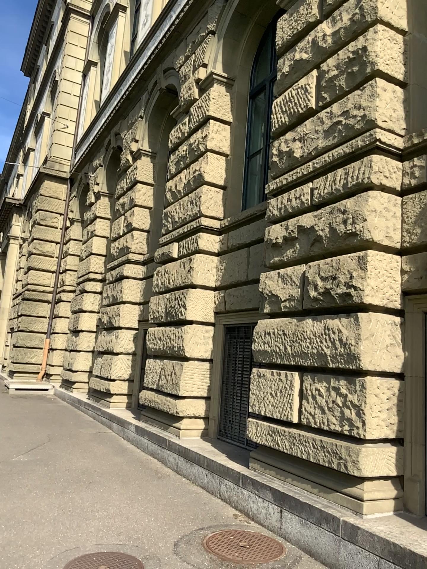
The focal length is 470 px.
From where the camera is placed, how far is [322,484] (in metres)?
3.84

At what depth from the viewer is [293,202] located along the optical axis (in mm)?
4801

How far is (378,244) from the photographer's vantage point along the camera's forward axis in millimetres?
3891

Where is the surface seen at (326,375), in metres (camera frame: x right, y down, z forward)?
(0.96, 0.82, 3.98)

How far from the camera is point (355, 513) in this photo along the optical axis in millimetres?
3457

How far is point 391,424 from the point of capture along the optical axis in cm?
365

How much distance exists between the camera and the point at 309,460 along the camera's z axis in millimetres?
4004

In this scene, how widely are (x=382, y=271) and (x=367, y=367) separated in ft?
2.56

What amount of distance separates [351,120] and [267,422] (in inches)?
115

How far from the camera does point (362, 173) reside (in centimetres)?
406

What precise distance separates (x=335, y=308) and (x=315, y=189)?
1.22 meters

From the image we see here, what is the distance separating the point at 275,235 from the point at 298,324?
105 centimetres

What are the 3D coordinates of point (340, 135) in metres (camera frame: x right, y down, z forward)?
(1.18, -1.32, 4.38)

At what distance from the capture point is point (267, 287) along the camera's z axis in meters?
4.85

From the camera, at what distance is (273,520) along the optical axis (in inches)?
163

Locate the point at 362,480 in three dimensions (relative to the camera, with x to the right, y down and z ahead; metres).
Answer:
(1.13, 1.52, 3.57)

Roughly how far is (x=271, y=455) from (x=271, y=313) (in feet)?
4.45
